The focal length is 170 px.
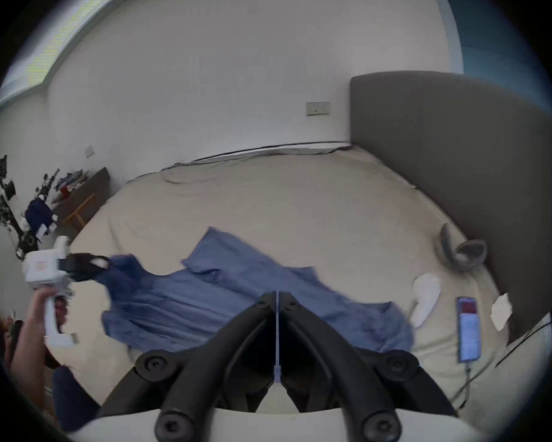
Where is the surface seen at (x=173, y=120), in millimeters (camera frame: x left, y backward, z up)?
(766, -1005, 750)

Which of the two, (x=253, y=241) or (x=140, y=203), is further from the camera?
(x=140, y=203)

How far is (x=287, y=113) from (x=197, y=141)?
693mm

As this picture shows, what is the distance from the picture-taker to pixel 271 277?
0.369 m

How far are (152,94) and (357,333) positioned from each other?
5.496ft

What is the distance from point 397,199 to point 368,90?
70.3 centimetres

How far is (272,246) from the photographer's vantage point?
44.6cm

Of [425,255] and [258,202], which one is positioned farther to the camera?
[258,202]

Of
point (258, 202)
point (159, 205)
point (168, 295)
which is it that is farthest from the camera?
point (159, 205)

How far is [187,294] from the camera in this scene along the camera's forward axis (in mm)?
340

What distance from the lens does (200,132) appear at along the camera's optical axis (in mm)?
1099

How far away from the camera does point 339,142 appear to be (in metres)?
1.186

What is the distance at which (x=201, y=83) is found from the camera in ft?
2.850

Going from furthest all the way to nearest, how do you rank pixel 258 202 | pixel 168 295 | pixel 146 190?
pixel 146 190 → pixel 258 202 → pixel 168 295

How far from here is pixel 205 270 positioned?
39.6cm

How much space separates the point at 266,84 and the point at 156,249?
1.143 m

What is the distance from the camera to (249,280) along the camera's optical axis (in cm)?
37.1

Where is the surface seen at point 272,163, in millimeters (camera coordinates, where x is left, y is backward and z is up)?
(20, -915, 315)

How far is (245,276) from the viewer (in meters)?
0.379

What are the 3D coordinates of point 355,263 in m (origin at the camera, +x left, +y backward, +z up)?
(-0.187, -0.372, -0.101)

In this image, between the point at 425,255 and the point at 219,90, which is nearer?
the point at 425,255

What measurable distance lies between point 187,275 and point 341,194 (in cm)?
56.2

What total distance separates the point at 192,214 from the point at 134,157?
46.87 inches
